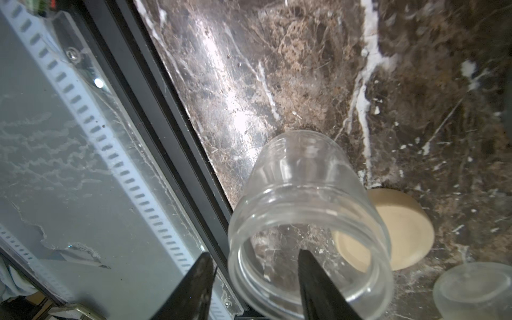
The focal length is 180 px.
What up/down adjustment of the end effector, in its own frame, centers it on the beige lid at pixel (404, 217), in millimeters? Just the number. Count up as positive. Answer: -23
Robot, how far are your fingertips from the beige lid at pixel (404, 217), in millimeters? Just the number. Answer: 141
